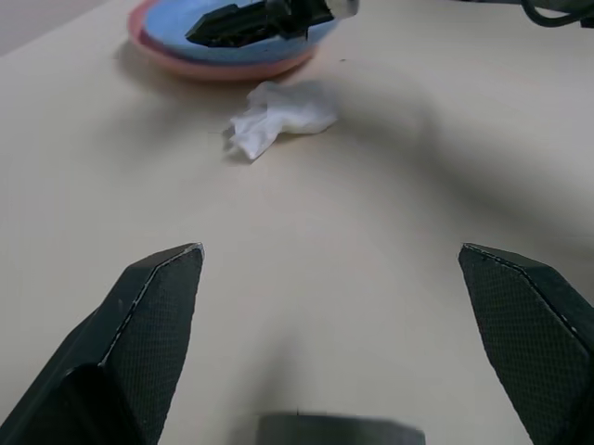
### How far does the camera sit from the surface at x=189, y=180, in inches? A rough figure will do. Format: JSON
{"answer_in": 10}

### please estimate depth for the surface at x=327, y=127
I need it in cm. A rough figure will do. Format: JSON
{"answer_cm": 28}

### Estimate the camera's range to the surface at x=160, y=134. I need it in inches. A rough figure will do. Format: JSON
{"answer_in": 11}

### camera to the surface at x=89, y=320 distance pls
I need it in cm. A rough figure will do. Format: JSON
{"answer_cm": 6}

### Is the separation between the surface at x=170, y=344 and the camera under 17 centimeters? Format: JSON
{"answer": true}

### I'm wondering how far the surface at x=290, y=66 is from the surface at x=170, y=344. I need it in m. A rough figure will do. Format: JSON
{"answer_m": 0.30}

